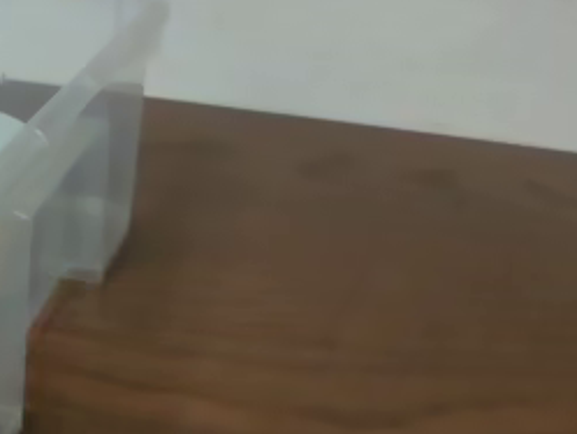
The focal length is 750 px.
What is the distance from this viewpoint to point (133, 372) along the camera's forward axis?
13.65 inches

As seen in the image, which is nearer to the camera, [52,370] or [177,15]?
[52,370]

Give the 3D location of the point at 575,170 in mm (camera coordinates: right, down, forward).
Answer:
(226, -36, 588)

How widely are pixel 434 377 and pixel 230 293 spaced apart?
4.56 inches

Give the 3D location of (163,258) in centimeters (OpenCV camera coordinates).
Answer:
(-7.0, 2.4, 42.6)

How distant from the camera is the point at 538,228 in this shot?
501 millimetres

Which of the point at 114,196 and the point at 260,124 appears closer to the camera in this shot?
the point at 114,196

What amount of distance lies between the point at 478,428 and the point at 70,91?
0.742 feet

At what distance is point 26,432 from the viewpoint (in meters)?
0.311

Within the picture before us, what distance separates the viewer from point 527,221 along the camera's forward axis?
509 millimetres

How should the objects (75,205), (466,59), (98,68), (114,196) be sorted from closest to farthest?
(98,68), (75,205), (114,196), (466,59)

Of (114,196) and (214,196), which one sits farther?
(214,196)

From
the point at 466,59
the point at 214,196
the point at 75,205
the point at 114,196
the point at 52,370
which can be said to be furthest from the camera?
the point at 466,59

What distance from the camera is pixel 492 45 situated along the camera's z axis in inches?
22.64

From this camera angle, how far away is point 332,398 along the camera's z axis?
13.56 inches

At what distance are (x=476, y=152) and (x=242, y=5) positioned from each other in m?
0.215

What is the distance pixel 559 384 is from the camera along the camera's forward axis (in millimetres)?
369

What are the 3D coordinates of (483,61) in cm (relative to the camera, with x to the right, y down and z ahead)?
(15.1, -12.1, 58.2)

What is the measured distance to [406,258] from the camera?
45.3 centimetres

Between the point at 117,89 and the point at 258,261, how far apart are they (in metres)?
0.140

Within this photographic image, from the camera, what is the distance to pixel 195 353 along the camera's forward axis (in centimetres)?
36.2

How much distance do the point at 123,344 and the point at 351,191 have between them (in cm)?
21.4

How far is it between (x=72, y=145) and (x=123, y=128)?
93mm
